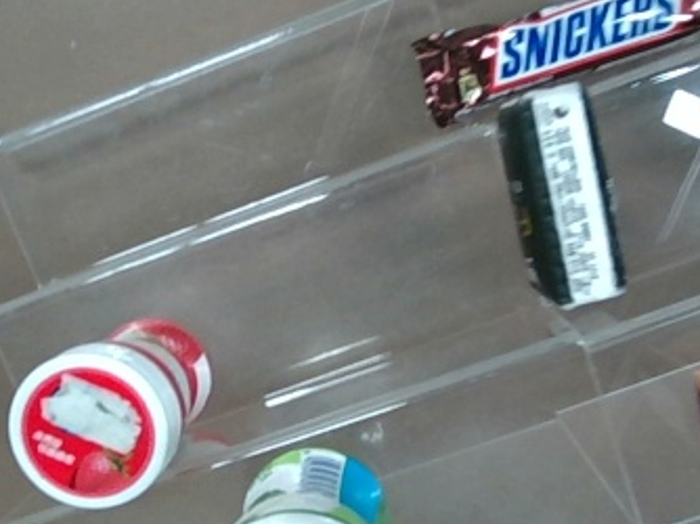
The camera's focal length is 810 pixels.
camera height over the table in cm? The camera is at 42.8cm.
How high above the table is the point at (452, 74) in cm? It's 4.0cm up.
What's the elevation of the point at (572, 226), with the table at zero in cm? Its height is 14.2cm.
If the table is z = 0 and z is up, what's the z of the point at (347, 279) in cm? Its height is 0.0cm.
